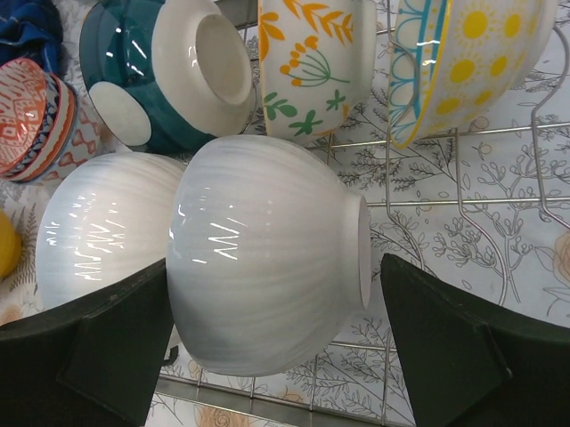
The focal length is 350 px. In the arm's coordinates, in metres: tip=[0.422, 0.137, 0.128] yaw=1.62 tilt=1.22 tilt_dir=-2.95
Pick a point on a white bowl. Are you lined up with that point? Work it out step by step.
White bowl: at (268, 257)
Spot straight below the gripper: (282, 262)
Gap right in the picture ≈ 0.006 m (measured parallel to the ground, though from here the point appears left of the landing spot)
Gap up in the picture ≈ -0.003 m
Picture right, in the arm's axes = (cos(yaw), sin(yaw)) = (cos(1.62), sin(1.62)) = (-0.049, 0.999)
Picture up, in the arm's axes = (-sin(yaw), cos(yaw)) = (-0.999, -0.049)
Move = gap right · picture right + gap up · picture up = 0.006 · (-0.049, 0.999) + (-0.003) · (-0.999, -0.049) = (0.003, 0.006) m
New position = tip + move = (0.422, 0.137) + (0.003, 0.006) = (0.425, 0.143) m
Length of the move = √(0.003² + 0.006²) = 0.007 m
Lined up (within 0.02 m)? 0.007 < 0.02, so yes
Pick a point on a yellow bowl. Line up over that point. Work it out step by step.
Yellow bowl: at (11, 242)
Spot straight below the gripper: (282, 262)
Gap right in the picture ≈ -0.363 m
Gap up in the picture ≈ 0.065 m
Picture right, in the arm's axes = (cos(yaw), sin(yaw)) = (cos(1.62), sin(1.62)) = (-0.049, 0.999)
Picture up, in the arm's axes = (-sin(yaw), cos(yaw)) = (-0.999, -0.049)
Move = gap right · picture right + gap up · picture up = -0.363 · (-0.049, 0.999) + 0.065 · (-0.999, -0.049) = (-0.047, -0.366) m
New position = tip + move = (0.422, 0.137) + (-0.047, -0.366) = (0.375, -0.229) m
Length of the move = √((-0.047)² + (-0.366)²) = 0.369 m
Lined up before moving (within 0.02 m)? 0.369 ≥ 0.02, so no
